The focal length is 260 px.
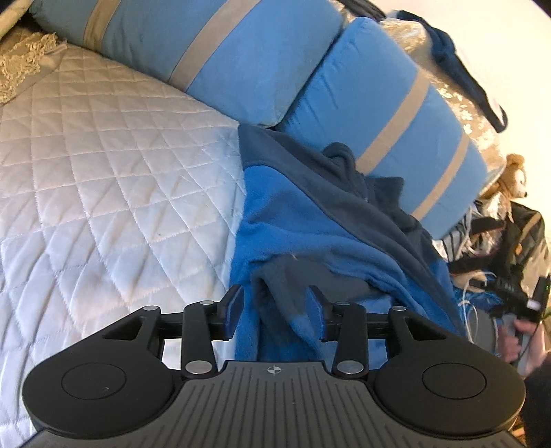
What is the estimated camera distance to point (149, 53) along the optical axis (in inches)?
12.45

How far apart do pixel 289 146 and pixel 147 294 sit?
291 mm

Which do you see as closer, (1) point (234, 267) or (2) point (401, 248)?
(1) point (234, 267)

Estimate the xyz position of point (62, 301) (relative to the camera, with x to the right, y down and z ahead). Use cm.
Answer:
(-15.0, 4.8, 13.2)

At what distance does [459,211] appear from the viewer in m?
0.58

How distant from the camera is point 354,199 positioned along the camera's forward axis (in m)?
0.37

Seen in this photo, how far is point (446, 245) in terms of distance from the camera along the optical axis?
628mm

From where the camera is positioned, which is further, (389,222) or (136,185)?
(389,222)

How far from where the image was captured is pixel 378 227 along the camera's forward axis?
0.38 metres

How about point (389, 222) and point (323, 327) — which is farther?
point (389, 222)

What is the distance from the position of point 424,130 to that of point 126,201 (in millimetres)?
557

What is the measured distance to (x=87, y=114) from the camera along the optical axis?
233mm

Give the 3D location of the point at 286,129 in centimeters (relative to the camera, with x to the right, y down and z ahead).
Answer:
(2.3, -19.1, 45.0)

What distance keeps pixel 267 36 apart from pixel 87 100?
0.30 m

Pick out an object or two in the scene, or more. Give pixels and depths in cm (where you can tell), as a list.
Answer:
- stuffed bear (513, 175)
- fleece garment (310, 220): 29.4 cm
- white quilted bedspread (103, 172): 21.1 cm

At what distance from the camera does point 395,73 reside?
40.5 centimetres

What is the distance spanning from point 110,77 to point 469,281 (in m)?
0.94

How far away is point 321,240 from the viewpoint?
26.8cm
